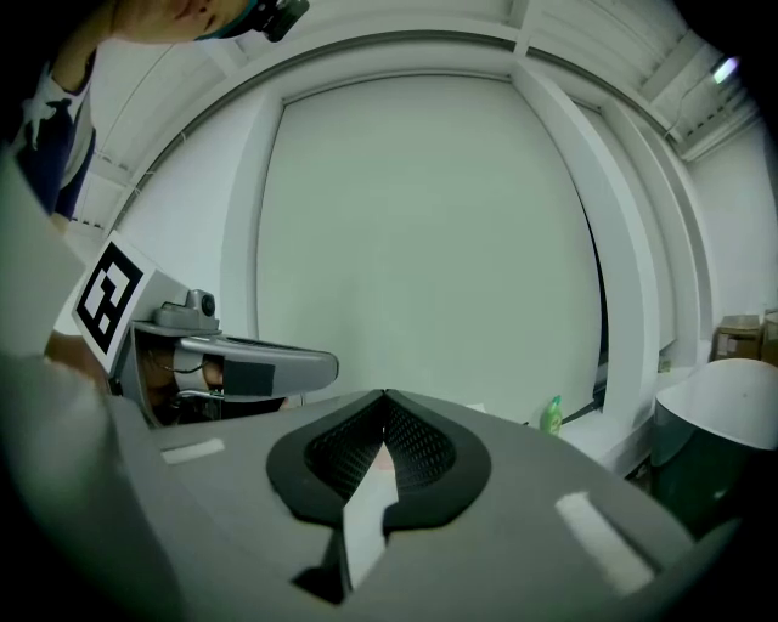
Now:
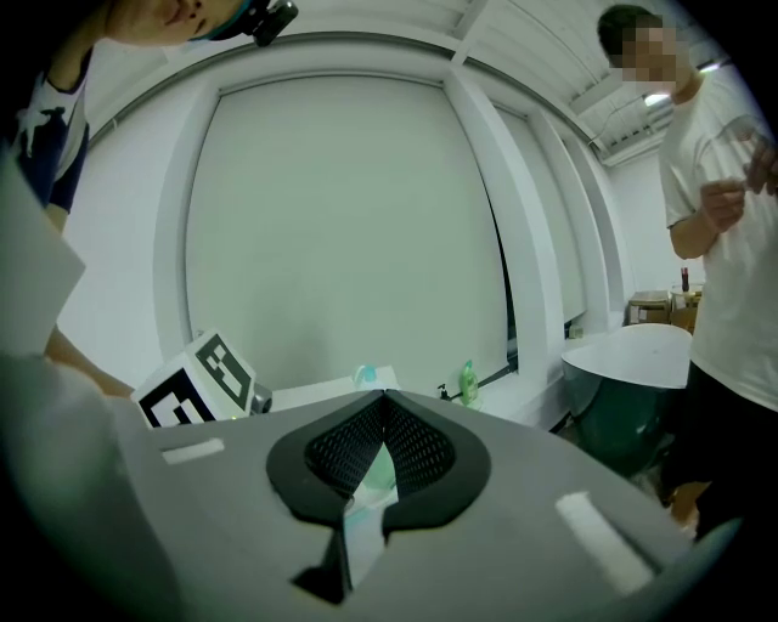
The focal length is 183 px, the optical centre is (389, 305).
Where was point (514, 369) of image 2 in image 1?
[598, 407]
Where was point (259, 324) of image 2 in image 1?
[331, 336]
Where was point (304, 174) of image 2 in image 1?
[381, 177]
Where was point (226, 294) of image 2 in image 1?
[298, 301]
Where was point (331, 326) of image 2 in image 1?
[409, 345]
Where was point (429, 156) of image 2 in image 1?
[513, 155]
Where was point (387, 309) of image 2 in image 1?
[474, 330]
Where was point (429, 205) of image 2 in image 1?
[520, 210]
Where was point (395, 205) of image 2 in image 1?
[484, 210]
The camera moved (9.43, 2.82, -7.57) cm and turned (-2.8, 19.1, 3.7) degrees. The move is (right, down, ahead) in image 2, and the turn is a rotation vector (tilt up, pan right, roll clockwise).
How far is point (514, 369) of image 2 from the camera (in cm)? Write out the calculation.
In image 1: (598, 407)
Lens distortion: too large to triangulate
Depth by eye ≈ 100.7 cm
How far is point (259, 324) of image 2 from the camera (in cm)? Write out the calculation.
In image 1: (331, 336)
Lens distortion: too large to triangulate
Depth by eye ≈ 59.8 cm
